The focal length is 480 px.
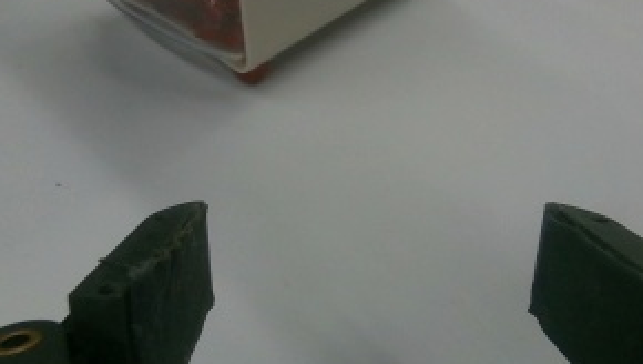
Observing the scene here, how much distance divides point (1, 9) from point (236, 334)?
0.819 ft

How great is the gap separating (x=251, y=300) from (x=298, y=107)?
98 millimetres

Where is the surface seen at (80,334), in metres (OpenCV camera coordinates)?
(-0.033, 0.021, 0.065)

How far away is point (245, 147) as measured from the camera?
20.3 centimetres

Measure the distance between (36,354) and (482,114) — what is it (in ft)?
0.65

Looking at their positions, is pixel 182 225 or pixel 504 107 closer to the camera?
pixel 182 225

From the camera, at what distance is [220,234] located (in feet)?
0.57

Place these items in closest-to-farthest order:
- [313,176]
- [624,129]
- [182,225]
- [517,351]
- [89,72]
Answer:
[182,225]
[517,351]
[313,176]
[624,129]
[89,72]

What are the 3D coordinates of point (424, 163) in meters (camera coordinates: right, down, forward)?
(0.042, -0.008, 0.198)

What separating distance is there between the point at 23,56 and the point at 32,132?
64 millimetres

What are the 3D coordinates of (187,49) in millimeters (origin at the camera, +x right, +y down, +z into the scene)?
(-69, -68, 251)

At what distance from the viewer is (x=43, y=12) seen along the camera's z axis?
277mm

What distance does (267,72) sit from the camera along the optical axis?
238 mm

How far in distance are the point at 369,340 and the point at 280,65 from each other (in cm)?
14.7

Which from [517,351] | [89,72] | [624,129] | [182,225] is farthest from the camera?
[89,72]

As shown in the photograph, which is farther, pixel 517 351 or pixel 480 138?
pixel 480 138

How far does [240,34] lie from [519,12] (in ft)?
0.57

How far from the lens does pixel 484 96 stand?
0.23 metres

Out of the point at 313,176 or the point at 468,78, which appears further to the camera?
the point at 468,78

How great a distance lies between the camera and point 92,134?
0.21 m

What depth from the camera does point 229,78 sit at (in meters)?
0.23

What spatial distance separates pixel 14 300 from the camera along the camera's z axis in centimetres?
15.6

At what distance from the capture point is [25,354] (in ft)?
0.20
